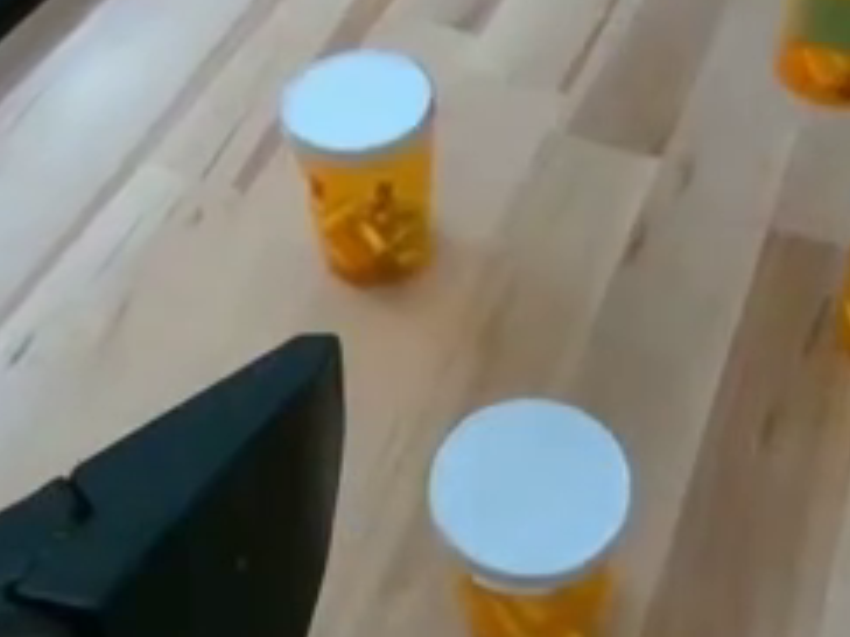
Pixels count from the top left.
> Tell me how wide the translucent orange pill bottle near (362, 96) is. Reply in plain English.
I'd say 0.039 m.
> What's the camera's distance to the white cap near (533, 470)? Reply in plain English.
I'd say 0.253 m.
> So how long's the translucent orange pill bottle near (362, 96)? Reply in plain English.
It's about 0.074 m long.
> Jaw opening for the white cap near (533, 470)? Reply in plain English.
I'd say 0.044 m.
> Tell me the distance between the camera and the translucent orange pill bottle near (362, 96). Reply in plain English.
Roughly 0.340 m from the viewpoint.
